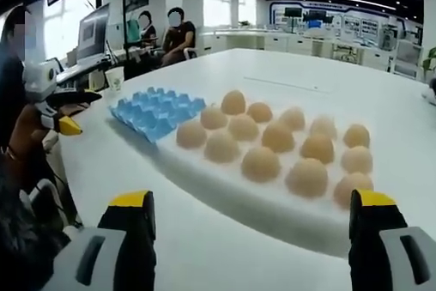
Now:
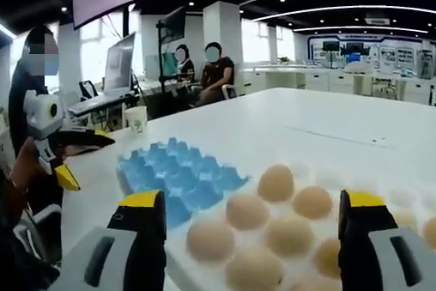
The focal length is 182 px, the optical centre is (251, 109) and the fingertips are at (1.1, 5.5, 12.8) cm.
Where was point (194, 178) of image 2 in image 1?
[174, 109]
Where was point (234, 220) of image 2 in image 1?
[206, 124]
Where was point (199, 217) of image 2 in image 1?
[182, 126]
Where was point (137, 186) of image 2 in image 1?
[131, 119]
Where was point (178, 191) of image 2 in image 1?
[164, 115]
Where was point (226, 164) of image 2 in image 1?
[196, 97]
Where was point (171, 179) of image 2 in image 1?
[157, 111]
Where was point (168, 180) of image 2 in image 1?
[155, 112]
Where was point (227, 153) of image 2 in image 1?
[197, 92]
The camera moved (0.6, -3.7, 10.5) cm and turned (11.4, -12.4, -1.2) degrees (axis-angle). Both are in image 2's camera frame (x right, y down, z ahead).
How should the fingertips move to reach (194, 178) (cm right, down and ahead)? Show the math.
Match in image 1: (174, 109)
Lens distortion: too large to triangulate
Estimated depth ≈ 23.5 cm
Right of the camera ≈ -8.1 cm
Down from the camera ≈ 9.9 cm
Offset = (right, down, depth) - fingertips = (-8.1, 9.9, 23.5) - (1.1, 5.5, 12.8) = (-9.2, 4.4, 10.7) cm
Between the fingers? no
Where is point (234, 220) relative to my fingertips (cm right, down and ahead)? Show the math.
Match in image 1: (206, 124)
Lens distortion: too large to triangulate
Estimated depth ≈ 15.8 cm
Right of the camera ≈ -1.7 cm
Down from the camera ≈ 11.2 cm
Offset = (right, down, depth) - fingertips = (-1.7, 11.2, 15.8) - (1.1, 5.5, 12.8) = (-2.8, 5.7, 3.0) cm
Between the fingers? no
